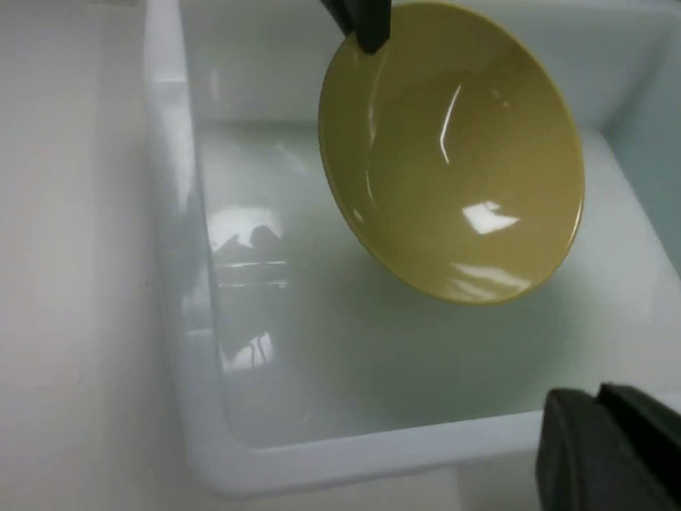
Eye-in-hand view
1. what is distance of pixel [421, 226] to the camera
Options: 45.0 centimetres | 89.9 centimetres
45.0 centimetres
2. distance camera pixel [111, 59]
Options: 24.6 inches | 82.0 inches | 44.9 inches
24.6 inches
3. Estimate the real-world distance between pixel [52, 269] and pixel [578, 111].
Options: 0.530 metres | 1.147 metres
0.530 metres
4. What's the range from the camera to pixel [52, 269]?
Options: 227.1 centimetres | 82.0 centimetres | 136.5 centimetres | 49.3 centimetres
49.3 centimetres
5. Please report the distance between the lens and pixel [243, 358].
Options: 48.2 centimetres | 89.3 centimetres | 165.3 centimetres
48.2 centimetres
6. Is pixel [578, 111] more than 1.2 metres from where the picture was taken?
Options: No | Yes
No
